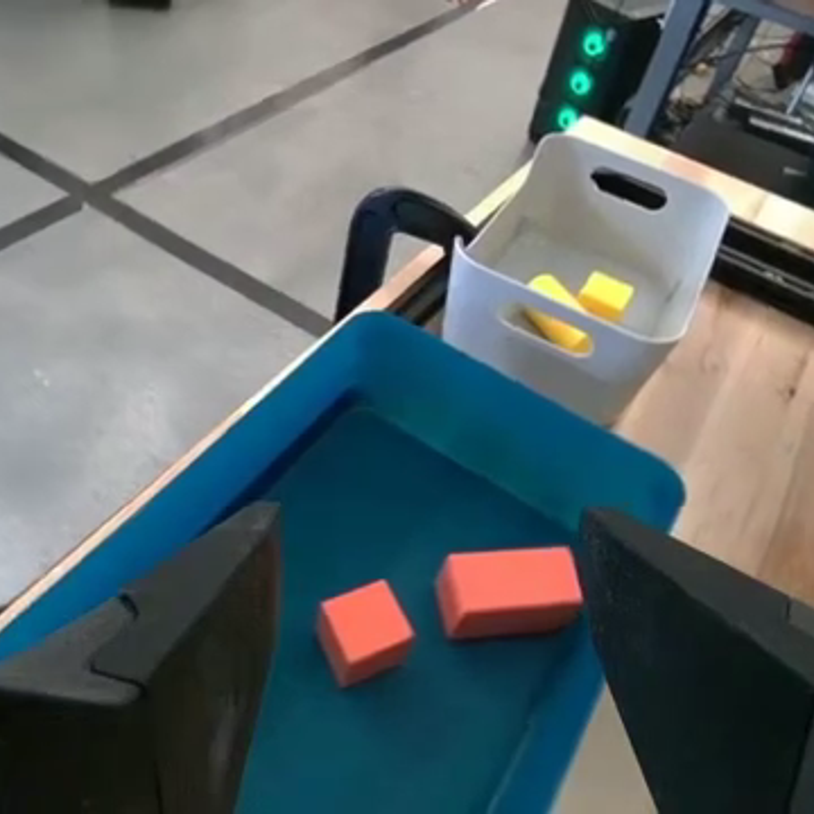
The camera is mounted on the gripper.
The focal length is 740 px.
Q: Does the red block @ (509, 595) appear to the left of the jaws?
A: No.
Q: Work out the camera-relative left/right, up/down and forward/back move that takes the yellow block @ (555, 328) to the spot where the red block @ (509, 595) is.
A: Left by 4.2 cm, down by 12.9 cm and back by 8.8 cm.
